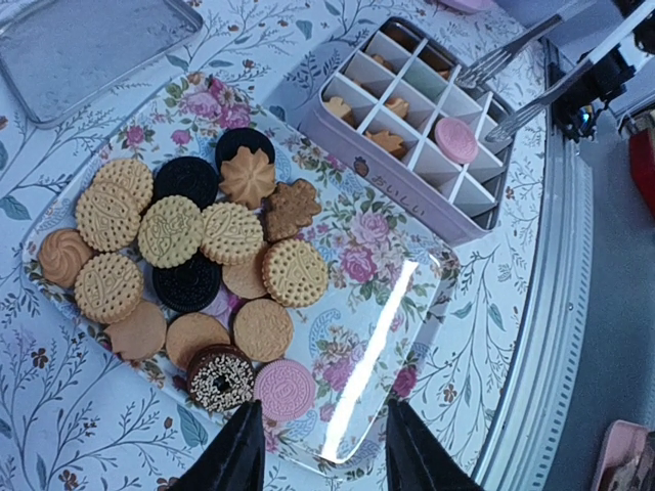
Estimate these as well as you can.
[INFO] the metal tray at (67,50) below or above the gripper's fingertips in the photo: above
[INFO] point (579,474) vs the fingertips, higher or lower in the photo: lower
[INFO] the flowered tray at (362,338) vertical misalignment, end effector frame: down by 91 millimeters
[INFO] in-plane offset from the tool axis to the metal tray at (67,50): left by 244 millimeters / up by 149 millimeters
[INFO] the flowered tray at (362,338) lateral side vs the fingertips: right
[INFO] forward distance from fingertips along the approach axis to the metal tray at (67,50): 224 millimeters
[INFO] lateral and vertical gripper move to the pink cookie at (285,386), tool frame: left by 28 millimeters / down by 98 millimeters
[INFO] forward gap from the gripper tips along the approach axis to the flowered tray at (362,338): 139 millimeters
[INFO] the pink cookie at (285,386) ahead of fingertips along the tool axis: 97 millimeters
